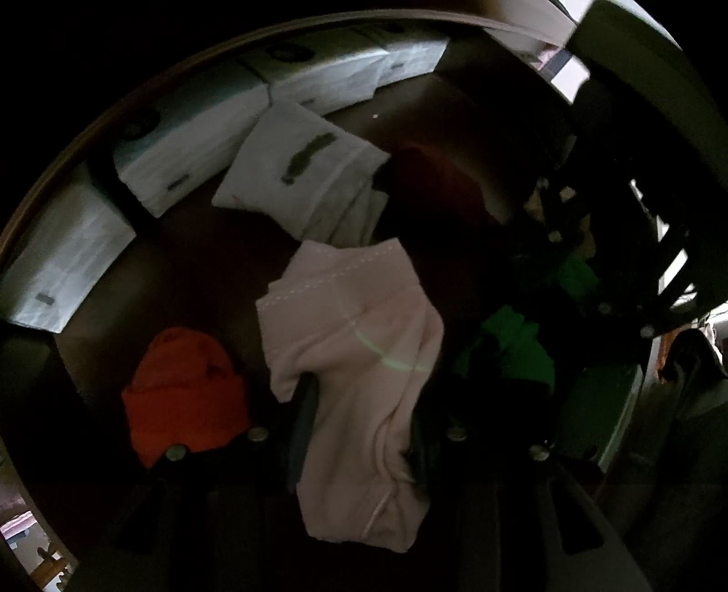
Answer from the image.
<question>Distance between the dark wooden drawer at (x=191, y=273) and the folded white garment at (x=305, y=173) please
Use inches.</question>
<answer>3.2 inches</answer>
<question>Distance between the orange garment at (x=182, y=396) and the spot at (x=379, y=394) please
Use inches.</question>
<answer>3.1 inches</answer>
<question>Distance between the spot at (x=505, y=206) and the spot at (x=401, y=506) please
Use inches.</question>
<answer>8.1 inches</answer>
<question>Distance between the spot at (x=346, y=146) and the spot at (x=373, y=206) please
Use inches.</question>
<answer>1.4 inches</answer>
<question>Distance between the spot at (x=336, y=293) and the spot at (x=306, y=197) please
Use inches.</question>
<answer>2.0 inches</answer>
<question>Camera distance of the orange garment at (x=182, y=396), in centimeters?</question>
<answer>9.4 centimeters</answer>
